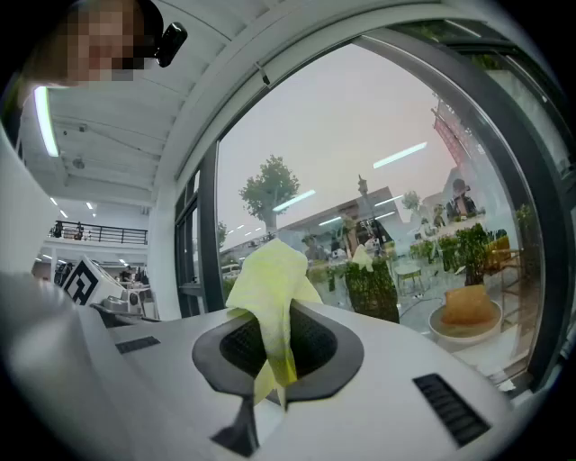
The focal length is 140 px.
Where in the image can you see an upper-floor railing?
(100,235)

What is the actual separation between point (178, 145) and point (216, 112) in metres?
0.62

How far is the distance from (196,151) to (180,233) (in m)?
0.94

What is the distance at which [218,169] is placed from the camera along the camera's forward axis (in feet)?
3.65

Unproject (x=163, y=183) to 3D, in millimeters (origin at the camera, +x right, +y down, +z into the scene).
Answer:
(-1642, -627, 1395)

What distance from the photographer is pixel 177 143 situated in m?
1.13

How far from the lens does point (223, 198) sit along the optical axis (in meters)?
1.02

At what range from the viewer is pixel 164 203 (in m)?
1.38

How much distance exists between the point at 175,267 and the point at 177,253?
6.96 inches

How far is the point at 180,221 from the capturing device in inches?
51.94

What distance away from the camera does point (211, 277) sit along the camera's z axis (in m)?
0.82

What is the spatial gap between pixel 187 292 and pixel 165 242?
2.323 feet

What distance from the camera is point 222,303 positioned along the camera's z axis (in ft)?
2.64

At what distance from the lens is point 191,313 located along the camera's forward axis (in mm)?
1214

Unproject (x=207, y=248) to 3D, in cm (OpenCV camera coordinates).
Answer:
(-54.2, 12.5, 85.7)

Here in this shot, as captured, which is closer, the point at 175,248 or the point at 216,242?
the point at 216,242
